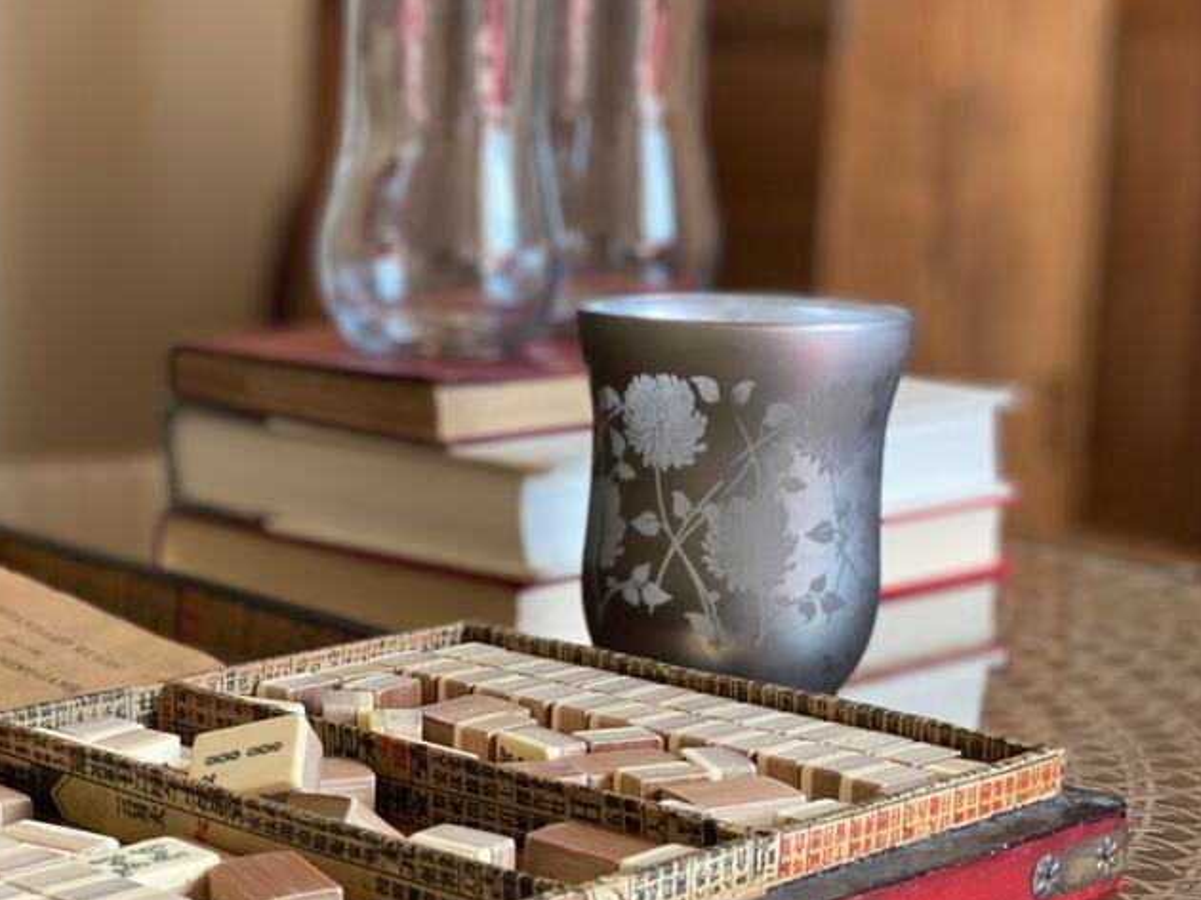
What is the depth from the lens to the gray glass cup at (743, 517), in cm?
66.4
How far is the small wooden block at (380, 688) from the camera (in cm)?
60.8
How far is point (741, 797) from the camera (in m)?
0.518
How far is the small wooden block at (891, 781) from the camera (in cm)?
52.9
